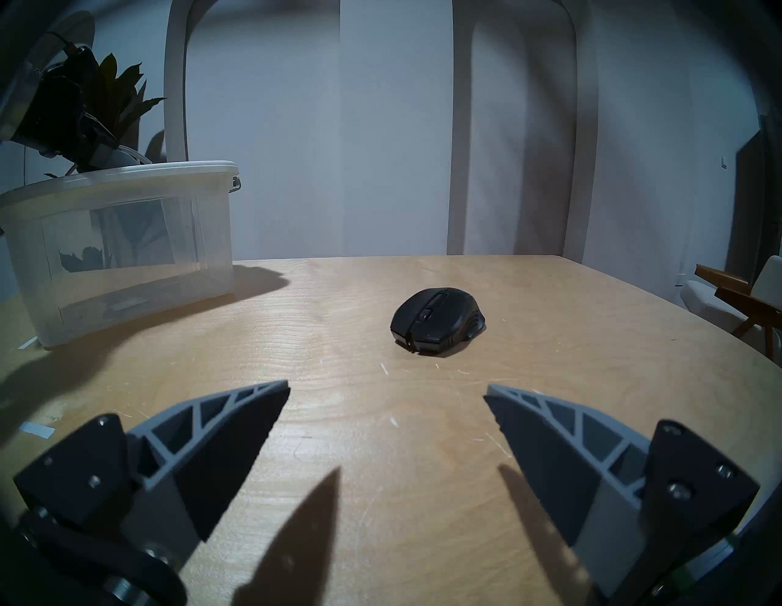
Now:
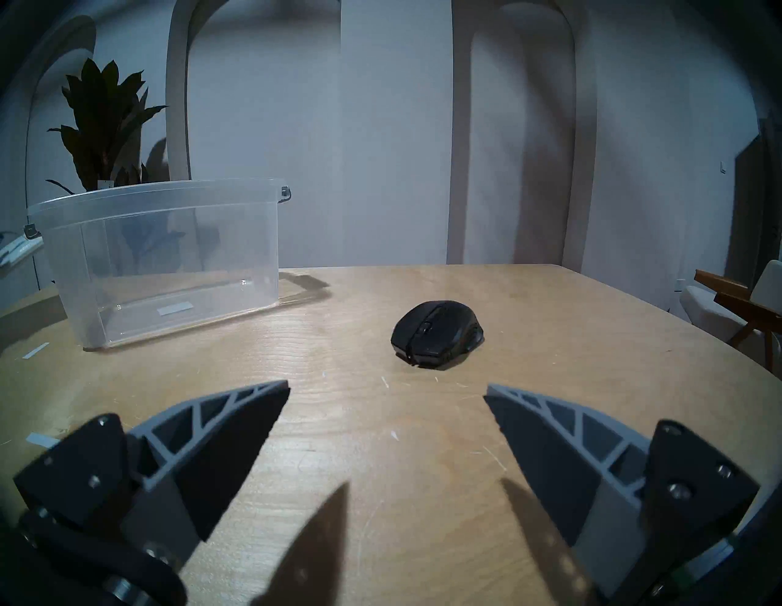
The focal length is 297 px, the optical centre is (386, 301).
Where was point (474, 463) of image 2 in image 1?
[476, 450]
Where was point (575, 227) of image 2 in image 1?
[576, 220]
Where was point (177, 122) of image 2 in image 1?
[175, 115]
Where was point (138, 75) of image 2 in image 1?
[136, 67]
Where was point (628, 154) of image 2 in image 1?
[629, 148]
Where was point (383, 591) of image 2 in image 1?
[381, 584]
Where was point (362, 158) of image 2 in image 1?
[361, 150]
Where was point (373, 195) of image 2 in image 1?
[373, 187]
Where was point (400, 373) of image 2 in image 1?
[399, 360]
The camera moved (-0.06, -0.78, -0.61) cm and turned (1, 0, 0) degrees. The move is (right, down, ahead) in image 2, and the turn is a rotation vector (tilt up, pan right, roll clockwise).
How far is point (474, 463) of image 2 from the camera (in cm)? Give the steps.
In image 1: (476, 450)
Lens distortion: small
Corrected for the turn = (476, 450) rotated by (-1, 0, 0) degrees = (477, 457)
Disparity in y = 457 - 463 = -6 px, too small to triangulate
Depth ≈ 15.7 cm
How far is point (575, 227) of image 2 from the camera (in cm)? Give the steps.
In image 1: (576, 220)
Lens distortion: too large to triangulate
Depth ≈ 160.7 cm
